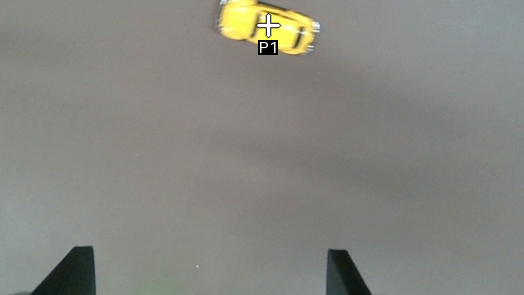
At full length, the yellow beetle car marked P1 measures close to 112 millimetres.
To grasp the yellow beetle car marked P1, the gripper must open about 45 millimetres.
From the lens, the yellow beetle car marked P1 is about 423 millimetres away.
